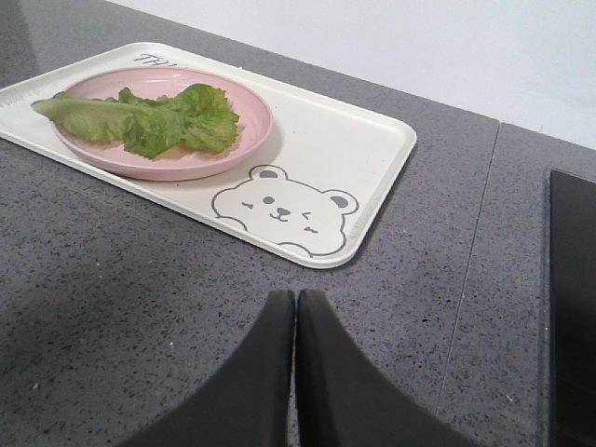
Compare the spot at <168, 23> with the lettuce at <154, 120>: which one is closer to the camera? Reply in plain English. I'd say the lettuce at <154, 120>.
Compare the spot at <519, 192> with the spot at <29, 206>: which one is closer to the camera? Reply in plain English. I'd say the spot at <29, 206>.
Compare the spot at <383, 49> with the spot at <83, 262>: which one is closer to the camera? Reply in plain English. I'd say the spot at <83, 262>.
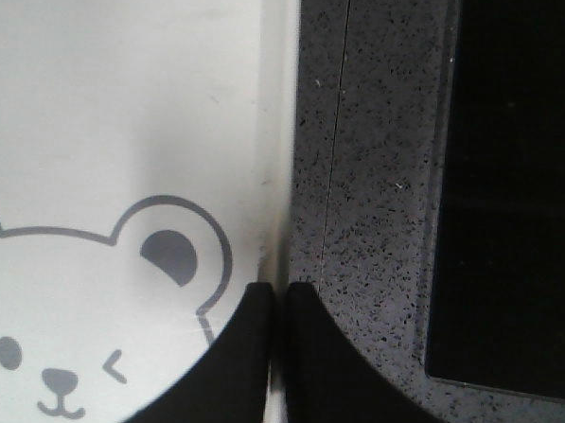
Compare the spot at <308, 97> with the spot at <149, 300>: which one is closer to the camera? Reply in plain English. I'd say the spot at <149, 300>.
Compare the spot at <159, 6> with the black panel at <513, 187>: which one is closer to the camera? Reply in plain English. I'd say the spot at <159, 6>.
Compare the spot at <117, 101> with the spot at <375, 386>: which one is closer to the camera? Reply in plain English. I'd say the spot at <375, 386>.
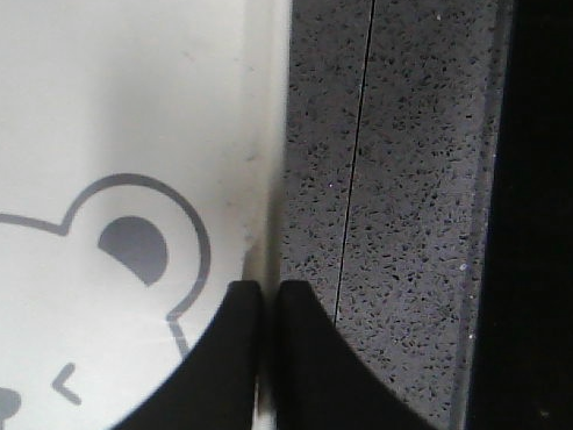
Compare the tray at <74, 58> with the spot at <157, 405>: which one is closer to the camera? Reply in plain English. I'd say the spot at <157, 405>.
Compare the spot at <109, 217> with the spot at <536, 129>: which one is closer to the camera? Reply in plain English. I'd say the spot at <109, 217>.
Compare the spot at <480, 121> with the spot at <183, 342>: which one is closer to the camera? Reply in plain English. I'd say the spot at <183, 342>.
